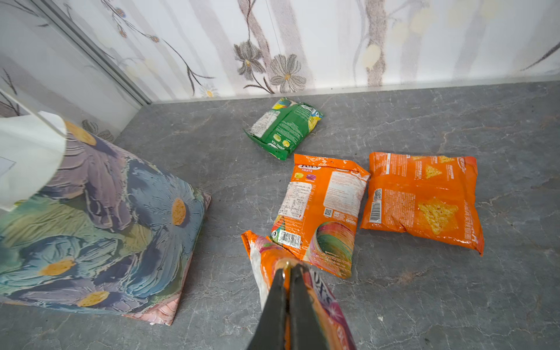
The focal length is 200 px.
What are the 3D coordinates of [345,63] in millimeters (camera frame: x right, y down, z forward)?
(133, -224, 453)

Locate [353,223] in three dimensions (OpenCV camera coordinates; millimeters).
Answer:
(97, 76, 291)

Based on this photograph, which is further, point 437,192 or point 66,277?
point 437,192

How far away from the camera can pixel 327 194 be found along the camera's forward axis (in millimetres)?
316

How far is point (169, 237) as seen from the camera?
26.2cm

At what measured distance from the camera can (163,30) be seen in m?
0.516

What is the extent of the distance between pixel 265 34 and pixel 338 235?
1.423 feet

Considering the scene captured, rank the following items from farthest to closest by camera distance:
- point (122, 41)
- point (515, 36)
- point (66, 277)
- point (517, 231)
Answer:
point (122, 41), point (515, 36), point (517, 231), point (66, 277)

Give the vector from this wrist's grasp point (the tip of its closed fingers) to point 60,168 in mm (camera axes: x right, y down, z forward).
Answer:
(-165, -50, 50)

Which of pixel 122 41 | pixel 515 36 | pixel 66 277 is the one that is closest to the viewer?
pixel 66 277

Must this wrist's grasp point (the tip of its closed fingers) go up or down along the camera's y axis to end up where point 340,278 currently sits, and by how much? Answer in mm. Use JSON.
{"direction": "down", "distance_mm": 94}

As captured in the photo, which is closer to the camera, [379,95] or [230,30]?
[379,95]

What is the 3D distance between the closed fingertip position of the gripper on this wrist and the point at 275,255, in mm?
18

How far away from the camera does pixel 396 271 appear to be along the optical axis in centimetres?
26.2

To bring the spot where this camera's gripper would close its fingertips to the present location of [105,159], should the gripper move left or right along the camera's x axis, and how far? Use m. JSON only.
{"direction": "left", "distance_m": 0.170}

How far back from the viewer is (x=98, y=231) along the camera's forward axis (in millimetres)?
174

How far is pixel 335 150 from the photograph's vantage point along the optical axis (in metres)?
0.388

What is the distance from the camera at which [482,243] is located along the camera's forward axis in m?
0.235

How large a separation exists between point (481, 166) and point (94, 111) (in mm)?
995

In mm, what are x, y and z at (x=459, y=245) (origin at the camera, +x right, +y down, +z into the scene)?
(207, 87, 238)

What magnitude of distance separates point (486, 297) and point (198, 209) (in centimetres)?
40.8

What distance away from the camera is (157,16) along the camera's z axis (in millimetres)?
491

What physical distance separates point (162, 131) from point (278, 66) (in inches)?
15.61

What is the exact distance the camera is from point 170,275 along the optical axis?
0.877 ft

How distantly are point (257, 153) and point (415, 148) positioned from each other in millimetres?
305

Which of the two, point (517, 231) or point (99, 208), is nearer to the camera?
point (99, 208)

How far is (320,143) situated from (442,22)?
289 mm
